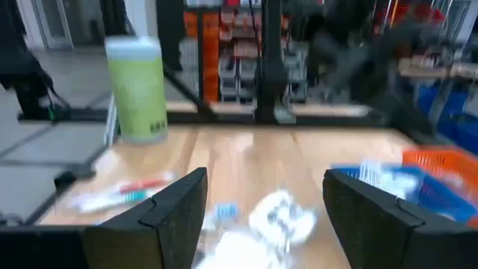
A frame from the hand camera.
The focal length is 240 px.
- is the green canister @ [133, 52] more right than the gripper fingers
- no
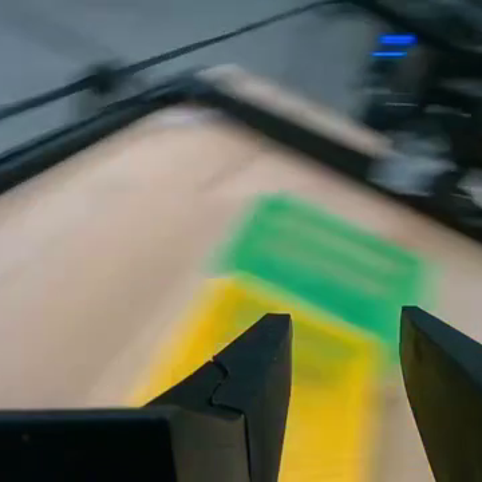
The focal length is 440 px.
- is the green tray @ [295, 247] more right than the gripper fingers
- no
